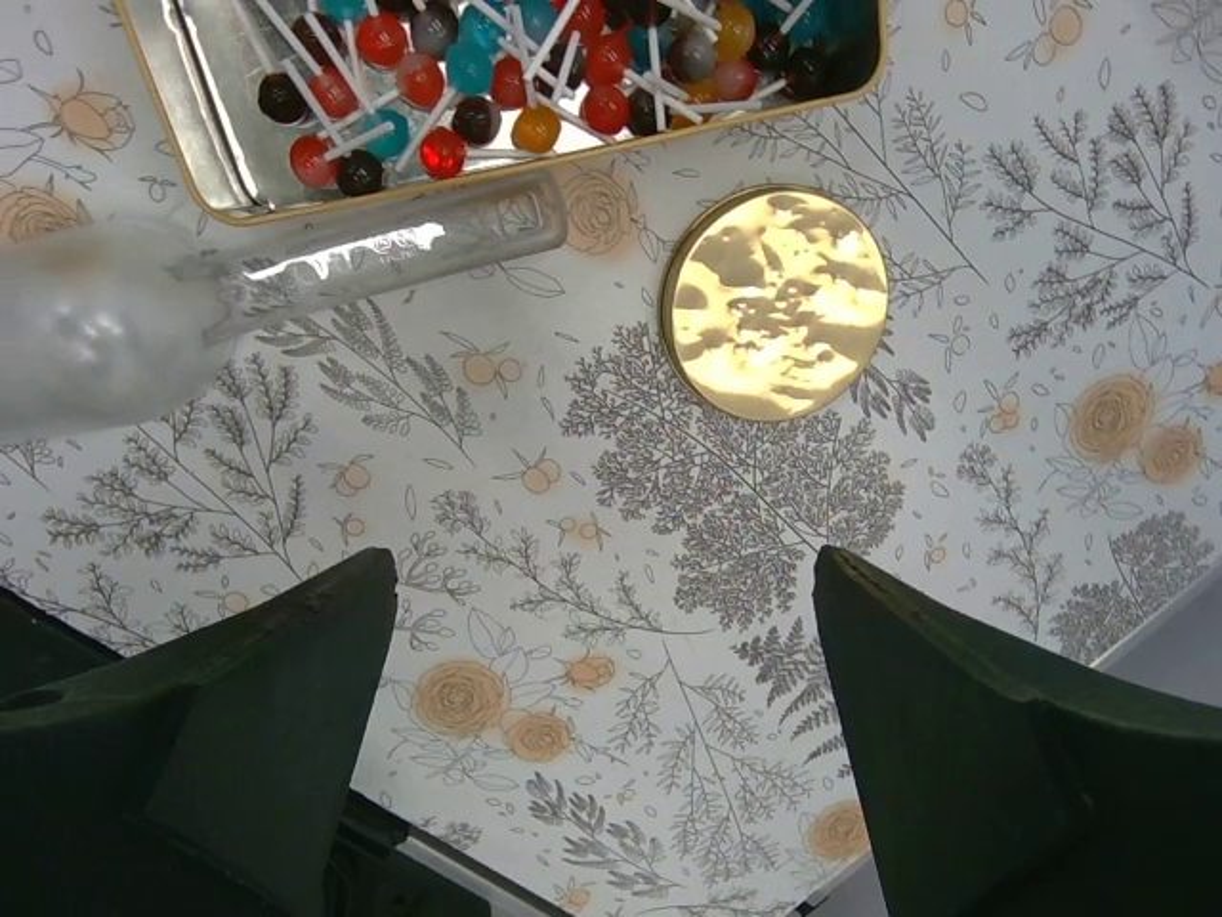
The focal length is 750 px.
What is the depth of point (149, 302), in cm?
23.9
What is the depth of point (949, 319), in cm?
29.2
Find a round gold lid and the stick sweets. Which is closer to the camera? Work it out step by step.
Round gold lid: pixel (774, 300), depth ~ 26.4 cm
Stick sweets: pixel (495, 79), depth ~ 21.8 cm
Compare the depths: 21.8 < 26.4
Closer to the camera: stick sweets
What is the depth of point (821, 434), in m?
0.300
